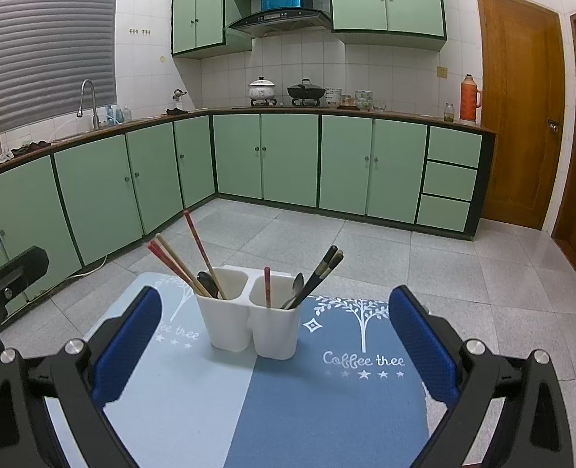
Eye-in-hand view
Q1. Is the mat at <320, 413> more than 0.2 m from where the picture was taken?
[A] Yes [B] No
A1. A

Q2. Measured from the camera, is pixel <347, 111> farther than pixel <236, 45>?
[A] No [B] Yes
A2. A

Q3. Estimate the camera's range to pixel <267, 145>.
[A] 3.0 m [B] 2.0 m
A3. B

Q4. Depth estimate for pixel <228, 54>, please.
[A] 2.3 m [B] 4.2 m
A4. A

